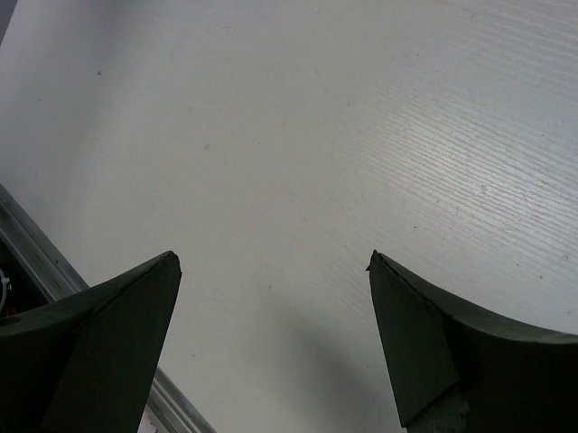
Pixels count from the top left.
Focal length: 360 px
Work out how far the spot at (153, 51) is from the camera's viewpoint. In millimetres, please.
378 millimetres
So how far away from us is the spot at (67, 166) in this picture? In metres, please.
0.430 metres
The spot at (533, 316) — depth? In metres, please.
0.210 metres
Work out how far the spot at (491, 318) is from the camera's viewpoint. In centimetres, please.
8.2 centimetres
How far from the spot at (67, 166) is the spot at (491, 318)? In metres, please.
0.481 metres
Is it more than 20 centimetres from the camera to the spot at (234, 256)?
yes
